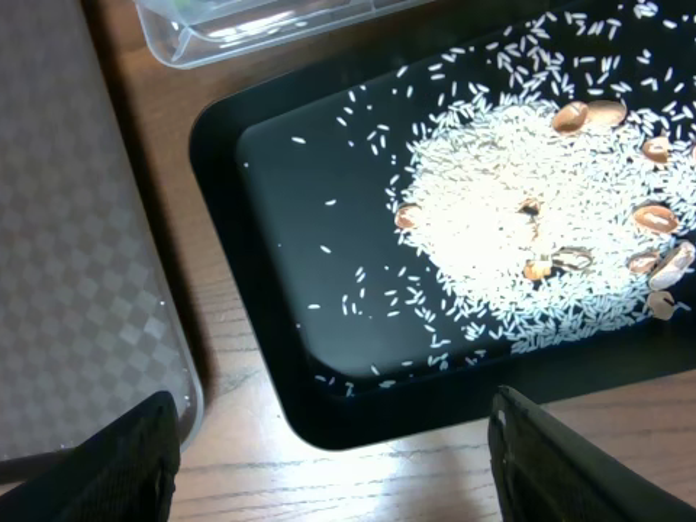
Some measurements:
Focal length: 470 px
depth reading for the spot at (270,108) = 24.2 cm
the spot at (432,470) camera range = 28.7 cm
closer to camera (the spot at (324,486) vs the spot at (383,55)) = The spot at (383,55)
